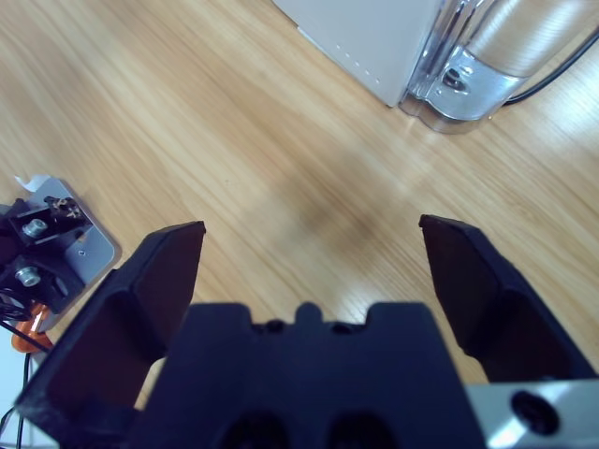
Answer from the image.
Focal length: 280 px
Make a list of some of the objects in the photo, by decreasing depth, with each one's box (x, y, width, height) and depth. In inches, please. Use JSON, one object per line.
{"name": "gray metal plate", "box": [26, 178, 95, 152], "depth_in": 10.0}
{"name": "silver metal cylinder", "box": [22, 218, 26, 21], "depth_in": 9.0}
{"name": "silver metal cylinder", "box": [15, 267, 26, 20], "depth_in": 8.8}
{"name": "silver metal cylinder", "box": [466, 0, 133, 78], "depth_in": 5.7}
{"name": "gray metal plate", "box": [467, 380, 132, 69], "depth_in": 1.8}

